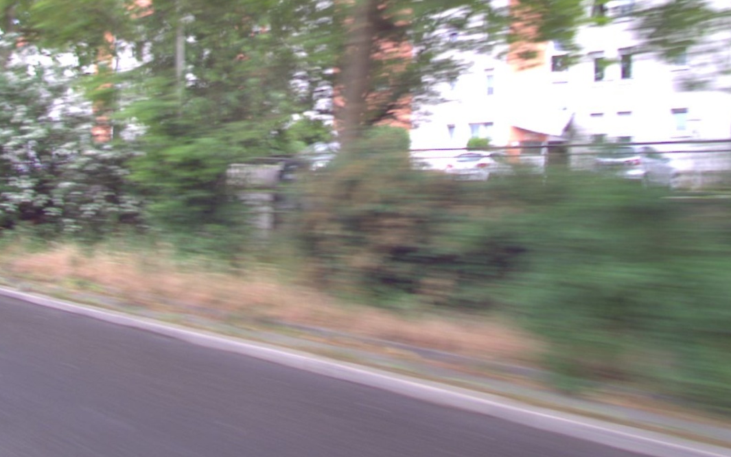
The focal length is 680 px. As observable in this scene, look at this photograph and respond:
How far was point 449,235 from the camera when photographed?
583cm

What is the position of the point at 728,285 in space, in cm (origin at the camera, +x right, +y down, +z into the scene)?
(209, 30, 420)

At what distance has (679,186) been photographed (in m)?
4.47

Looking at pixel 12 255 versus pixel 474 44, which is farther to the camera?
pixel 474 44

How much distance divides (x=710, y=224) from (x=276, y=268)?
5.60 m

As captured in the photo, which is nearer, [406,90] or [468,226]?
[468,226]

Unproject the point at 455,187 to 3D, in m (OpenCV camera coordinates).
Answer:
(0.78, -0.36, 6.09)

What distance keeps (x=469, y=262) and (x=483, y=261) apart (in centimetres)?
15

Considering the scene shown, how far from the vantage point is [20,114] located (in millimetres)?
10035

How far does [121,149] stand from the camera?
1058 centimetres

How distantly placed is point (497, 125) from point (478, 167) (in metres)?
29.3

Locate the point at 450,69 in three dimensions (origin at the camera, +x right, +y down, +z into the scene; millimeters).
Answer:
(1503, -2744, 12129)

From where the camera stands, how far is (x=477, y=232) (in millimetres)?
5803

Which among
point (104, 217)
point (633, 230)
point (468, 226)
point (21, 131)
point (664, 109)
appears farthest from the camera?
point (664, 109)

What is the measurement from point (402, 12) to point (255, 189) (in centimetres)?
339

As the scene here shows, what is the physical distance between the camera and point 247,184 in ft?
26.1

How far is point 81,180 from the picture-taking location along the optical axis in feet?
33.2

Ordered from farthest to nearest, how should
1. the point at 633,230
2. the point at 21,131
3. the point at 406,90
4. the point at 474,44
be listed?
the point at 474,44 > the point at 406,90 > the point at 21,131 > the point at 633,230

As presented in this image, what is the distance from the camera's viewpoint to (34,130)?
9783 millimetres

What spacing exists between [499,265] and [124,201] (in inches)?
252

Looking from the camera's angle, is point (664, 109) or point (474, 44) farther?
point (664, 109)

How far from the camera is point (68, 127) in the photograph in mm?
10592

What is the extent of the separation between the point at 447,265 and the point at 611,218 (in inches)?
77.8
